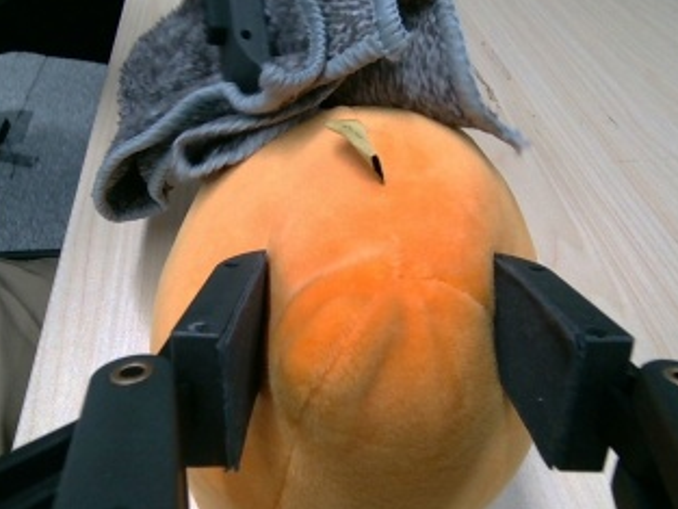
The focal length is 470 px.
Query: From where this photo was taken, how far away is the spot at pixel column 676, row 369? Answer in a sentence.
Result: The spot at pixel column 676, row 369 has a depth from the camera of 67 millimetres.
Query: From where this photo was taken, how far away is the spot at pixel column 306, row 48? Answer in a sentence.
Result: The spot at pixel column 306, row 48 has a depth from the camera of 130 millimetres.
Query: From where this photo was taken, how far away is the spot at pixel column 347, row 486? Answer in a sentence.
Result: The spot at pixel column 347, row 486 has a depth from the camera of 84 millimetres.
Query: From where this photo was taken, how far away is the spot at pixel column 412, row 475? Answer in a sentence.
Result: The spot at pixel column 412, row 475 has a depth from the camera of 84 millimetres.
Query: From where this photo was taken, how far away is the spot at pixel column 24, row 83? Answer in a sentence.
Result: The spot at pixel column 24, row 83 has a depth from the camera of 1378 millimetres.
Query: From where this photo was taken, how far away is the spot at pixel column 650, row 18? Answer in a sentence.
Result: The spot at pixel column 650, row 18 has a depth from the camera of 464 millimetres.
